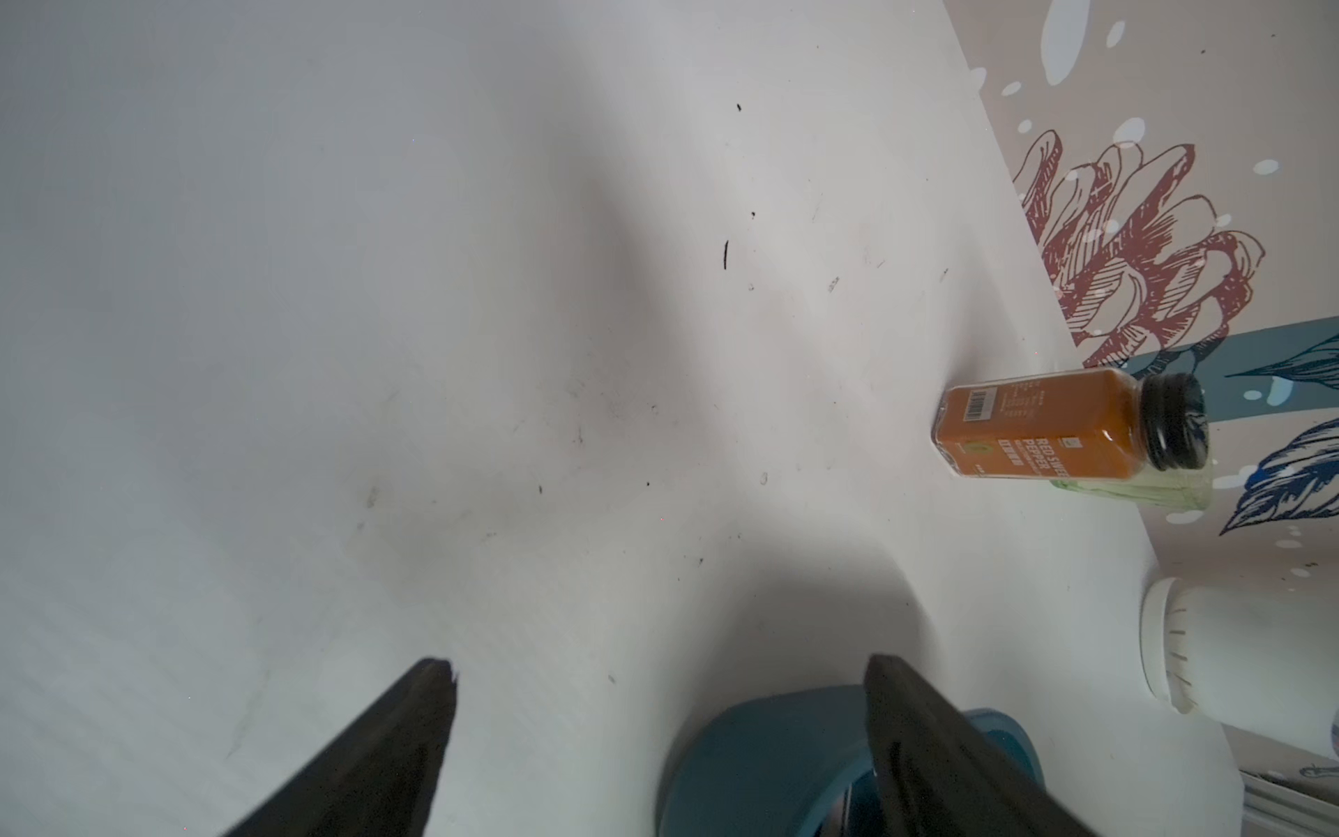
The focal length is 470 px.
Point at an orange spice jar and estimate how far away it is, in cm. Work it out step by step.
Location: (1067, 425)
Edge pixels: (1070, 372), (1070, 478)
Size in the image = 478 - 372 = 106 px
True size ≈ 5.2 cm
Distance = focal length * true size / size in the image = 470 * 5.2 / 106 = 23.1 cm
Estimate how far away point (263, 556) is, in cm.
12.3
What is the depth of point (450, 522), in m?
0.147
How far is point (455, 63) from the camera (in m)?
0.160
